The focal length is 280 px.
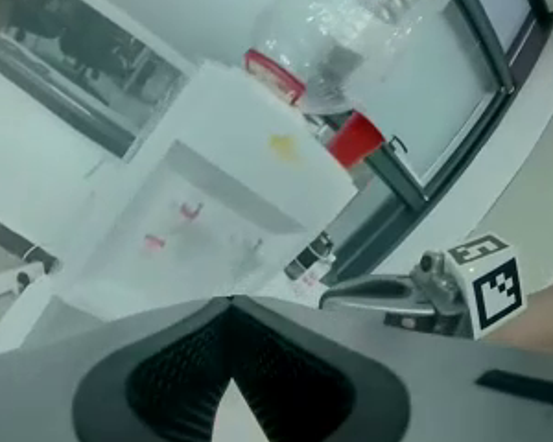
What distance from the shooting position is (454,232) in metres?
1.261

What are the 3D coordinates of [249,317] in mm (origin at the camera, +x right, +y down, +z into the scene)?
(-9, 36, 103)

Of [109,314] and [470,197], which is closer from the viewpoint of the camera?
[109,314]

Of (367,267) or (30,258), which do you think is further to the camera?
(367,267)

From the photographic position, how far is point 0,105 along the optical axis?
0.511 m

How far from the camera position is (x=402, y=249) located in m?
1.424

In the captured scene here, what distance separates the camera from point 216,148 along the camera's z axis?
31.9 cm

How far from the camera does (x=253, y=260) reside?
471mm

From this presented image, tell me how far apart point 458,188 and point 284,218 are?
50.89 inches

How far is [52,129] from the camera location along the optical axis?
0.646 meters

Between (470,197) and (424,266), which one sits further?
(470,197)

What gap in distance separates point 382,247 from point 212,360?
151.7 centimetres

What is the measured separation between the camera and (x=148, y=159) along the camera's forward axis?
30.3 cm

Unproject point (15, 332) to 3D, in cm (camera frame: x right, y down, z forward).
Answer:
(-34.1, 17.3, 27.8)

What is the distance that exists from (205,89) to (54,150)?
0.626 meters

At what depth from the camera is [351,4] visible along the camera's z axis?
0.321 metres

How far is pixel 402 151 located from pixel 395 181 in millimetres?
140

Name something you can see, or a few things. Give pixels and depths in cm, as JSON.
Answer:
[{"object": "cup", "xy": [354, 137], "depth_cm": 39.5}]
